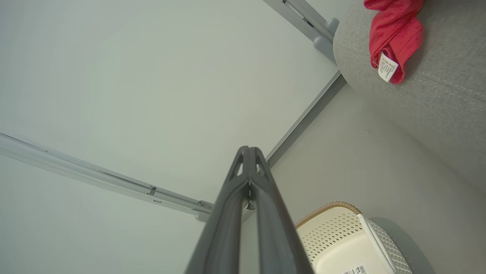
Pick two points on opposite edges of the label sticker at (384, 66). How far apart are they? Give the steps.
Physical size ≈ 2.3 cm
Edge pixels: (379, 75), (390, 59)
Apparent size = √((390 - 379)² + (75 - 59)²) = 19 px
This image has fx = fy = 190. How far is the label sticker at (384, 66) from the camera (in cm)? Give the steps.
Distance from the camera = focal length × physical size / apparent size = 190 × 2.3 / 19 = 23.0 cm
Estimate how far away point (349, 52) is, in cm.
33.2
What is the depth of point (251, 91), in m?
0.741
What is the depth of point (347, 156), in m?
0.613
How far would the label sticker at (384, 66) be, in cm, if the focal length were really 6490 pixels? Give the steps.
Distance from the camera = focal length × physical size / apparent size = 6490 × 2.3 / 19 = 785.6 cm
